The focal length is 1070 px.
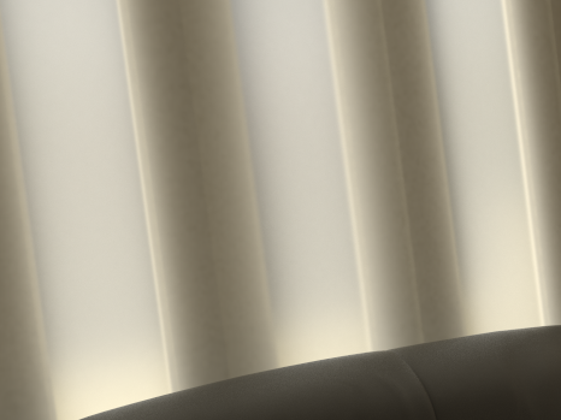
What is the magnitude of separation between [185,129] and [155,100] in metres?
0.10

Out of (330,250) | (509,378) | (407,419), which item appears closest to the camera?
(407,419)

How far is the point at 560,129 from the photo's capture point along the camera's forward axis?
9.85ft

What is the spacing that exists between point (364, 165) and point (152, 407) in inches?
34.1

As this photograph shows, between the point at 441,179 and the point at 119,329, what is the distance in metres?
0.94

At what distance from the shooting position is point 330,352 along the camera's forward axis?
2684 millimetres

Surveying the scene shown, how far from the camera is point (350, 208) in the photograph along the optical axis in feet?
8.92

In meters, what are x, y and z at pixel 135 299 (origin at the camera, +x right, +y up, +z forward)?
(-0.33, -0.20, 2.49)

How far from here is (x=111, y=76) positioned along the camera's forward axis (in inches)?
97.5

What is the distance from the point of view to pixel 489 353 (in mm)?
2509

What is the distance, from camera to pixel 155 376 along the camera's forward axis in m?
2.50

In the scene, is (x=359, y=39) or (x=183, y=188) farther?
(x=359, y=39)

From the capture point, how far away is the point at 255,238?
261 centimetres

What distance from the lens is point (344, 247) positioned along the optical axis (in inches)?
107

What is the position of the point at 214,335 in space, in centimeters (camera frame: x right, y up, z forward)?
(-15, -30, 256)

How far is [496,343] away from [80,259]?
100cm

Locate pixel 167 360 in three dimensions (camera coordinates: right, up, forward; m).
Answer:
(-0.26, -0.35, 2.51)

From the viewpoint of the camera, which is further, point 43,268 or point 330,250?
point 330,250

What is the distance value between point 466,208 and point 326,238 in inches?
17.0

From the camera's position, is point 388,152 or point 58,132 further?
point 388,152

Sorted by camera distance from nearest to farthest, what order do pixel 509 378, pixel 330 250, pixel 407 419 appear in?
pixel 407 419
pixel 509 378
pixel 330 250

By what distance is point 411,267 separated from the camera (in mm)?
2787

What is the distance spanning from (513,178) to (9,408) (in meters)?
1.44
